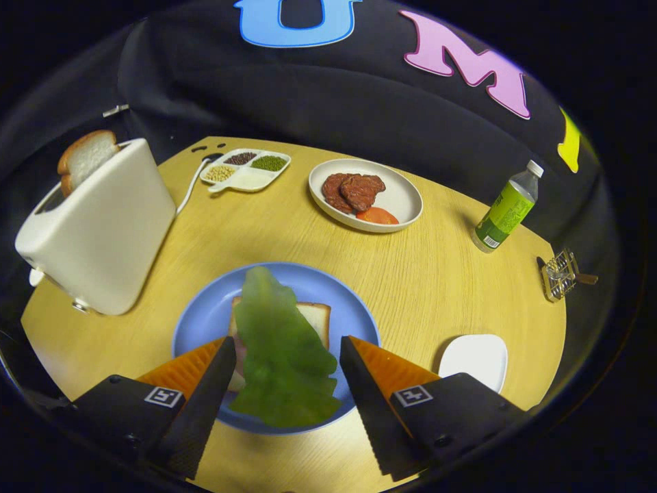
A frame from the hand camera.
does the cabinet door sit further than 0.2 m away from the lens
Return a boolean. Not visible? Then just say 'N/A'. N/A
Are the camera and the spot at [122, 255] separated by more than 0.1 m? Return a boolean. true
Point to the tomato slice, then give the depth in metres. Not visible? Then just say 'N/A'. [377, 216], 0.360 m
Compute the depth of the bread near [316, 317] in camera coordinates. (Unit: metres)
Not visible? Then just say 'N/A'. about 0.208 m
